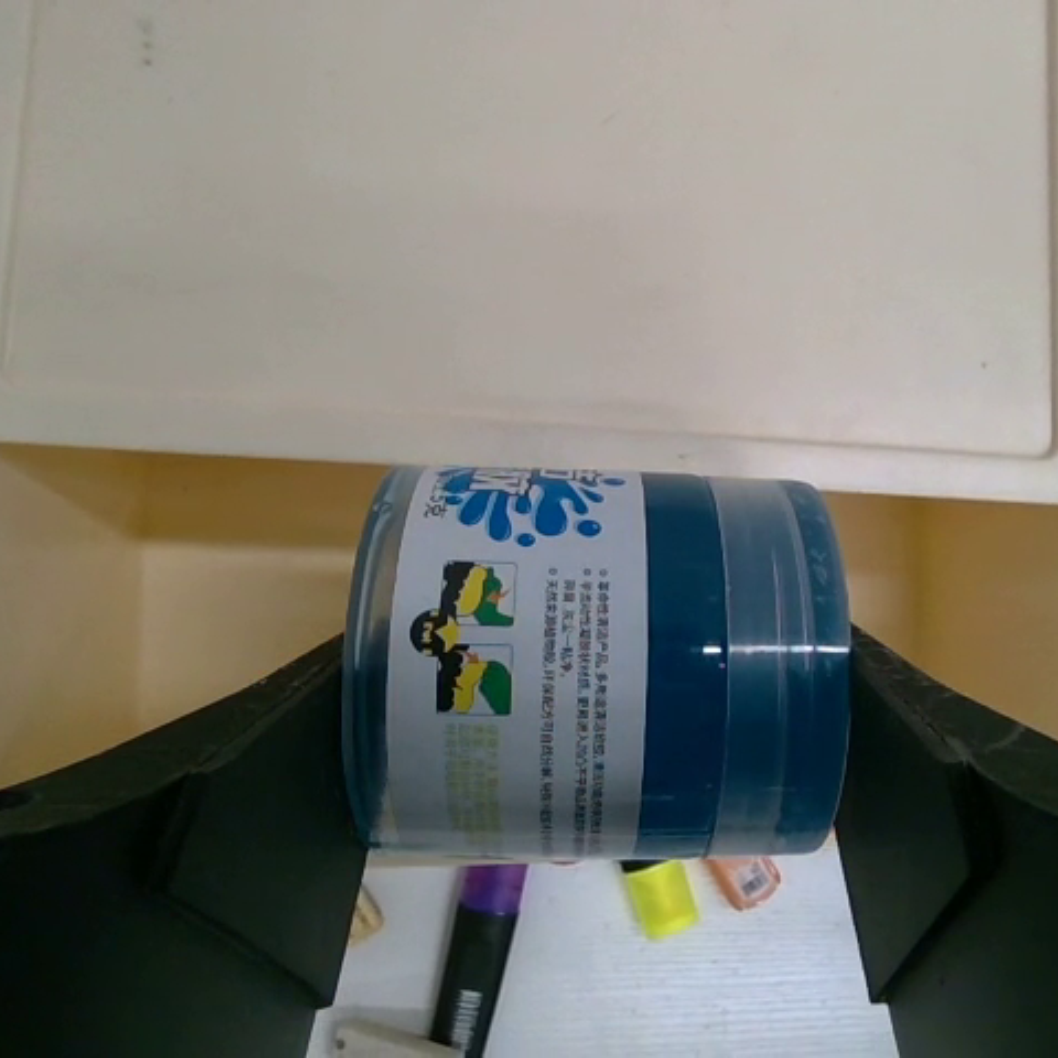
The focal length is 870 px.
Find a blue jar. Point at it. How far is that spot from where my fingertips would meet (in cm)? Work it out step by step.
Where the fingertips would meet: at (600, 635), depth ≈ 14.9 cm
Blue jar: at (596, 662), depth ≈ 11.4 cm
Ahead = object depth - fingertip depth = 11.4 - 14.9 = -3.5 cm
Right of the fingertips ≈ 0.1 cm
Down from the fingertips ≈ 0.0 cm
Distance = √(ahead² + right² + down²) = √((-3.5)² + 0.1² + 0.0²) = 3.5 cm
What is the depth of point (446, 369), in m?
0.17
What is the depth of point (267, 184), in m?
0.16
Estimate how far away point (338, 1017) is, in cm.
37.3
